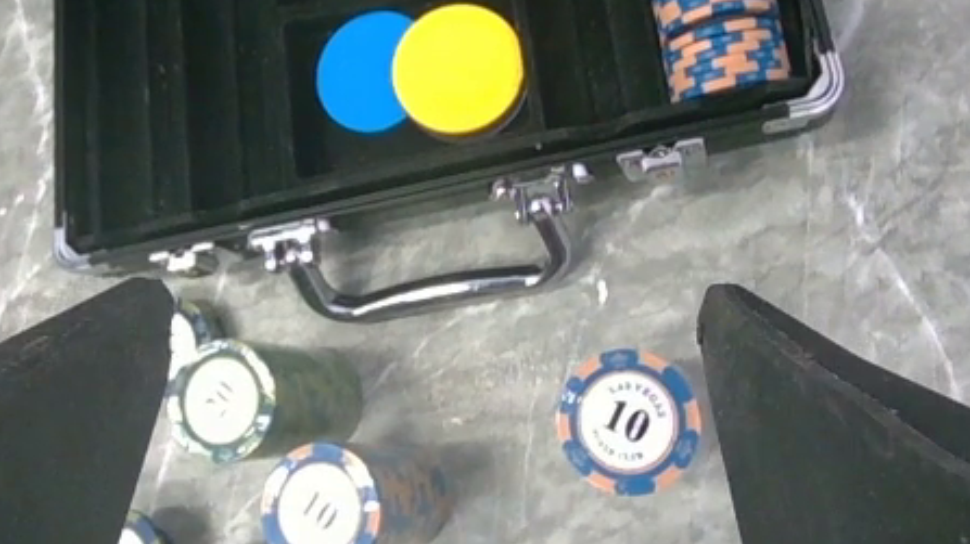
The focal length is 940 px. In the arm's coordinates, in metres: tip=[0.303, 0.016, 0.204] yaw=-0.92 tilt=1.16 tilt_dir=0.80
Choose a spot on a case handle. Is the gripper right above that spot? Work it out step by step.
Case handle: pixel (541, 196)
Going straight down, the gripper lands at: (597, 357)
Error right in the image: about -0.025 m
Error up in the image: about 0.057 m
Image right, in the arm's axes = (cos(yaw), sin(yaw)) = (cos(-0.92), sin(-0.92)) = (0.606, -0.796)
Image up, in the arm's axes = (-sin(yaw), cos(yaw)) = (0.796, 0.606)
Move = error right * image right + error up * image up = -0.025 * (0.606, -0.796) + 0.057 * (0.796, 0.606) = (0.030, 0.054) m
Goal = tip + move = (0.303, 0.016) + (0.030, 0.054) = (0.333, 0.070) m
Length of the move = sqrt(0.030^2 + 0.054^2) = 0.062 m
Lined up (within 0.02 m)? 0.062 >= 0.02, so no
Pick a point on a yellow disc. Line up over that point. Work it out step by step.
Yellow disc: pixel (458, 63)
Going straight down, the gripper lands at: (597, 357)
Error right in the image: about -0.057 m
Error up in the image: about 0.113 m
Image right, in the arm's axes = (cos(yaw), sin(yaw)) = (cos(-0.92), sin(-0.92)) = (0.606, -0.796)
Image up, in the arm's axes = (-sin(yaw), cos(yaw)) = (0.796, 0.606)
Move = error right * image right + error up * image up = -0.057 * (0.606, -0.796) + 0.113 * (0.796, 0.606) = (0.055, 0.114) m
Goal = tip + move = (0.303, 0.016) + (0.055, 0.114) = (0.358, 0.130) m
Length of the move = sqrt(0.055^2 + 0.114^2) = 0.127 m
Lined up to begin with (within 0.02 m)? 0.127 >= 0.02, so no
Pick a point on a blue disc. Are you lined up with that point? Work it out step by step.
Blue disc: pixel (356, 92)
Going straight down, the gripper lands at: (597, 357)
Error right in the image: about -0.103 m
Error up in the image: about 0.109 m
Image right, in the arm's axes = (cos(yaw), sin(yaw)) = (cos(-0.92), sin(-0.92)) = (0.606, -0.796)
Image up, in the arm's axes = (-sin(yaw), cos(yaw)) = (0.796, 0.606)
Move = error right * image right + error up * image up = -0.103 * (0.606, -0.796) + 0.109 * (0.796, 0.606) = (0.024, 0.148) m
Goal = tip + move = (0.303, 0.016) + (0.024, 0.148) = (0.327, 0.164) m
Length of the move = sqrt(0.024^2 + 0.148^2) = 0.150 m
Lined up (within 0.02 m)? 0.150 >= 0.02, so no
